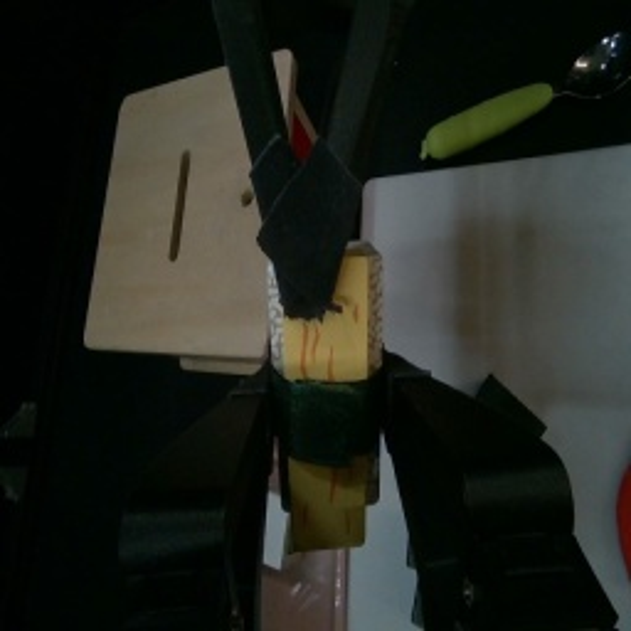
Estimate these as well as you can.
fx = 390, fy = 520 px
> How far off is pixel (176,516) from whoever took this picture, in metres? Round it.
0.07
> How far off is pixel (161,541) from whoever took this picture, in metres? Round it.
0.07
> How far off is pixel (210,511) from whoever took this picture, in metres? Round it.
0.07
> How far off is pixel (156,533) from whoever took this picture, in metres? Round it.
0.07
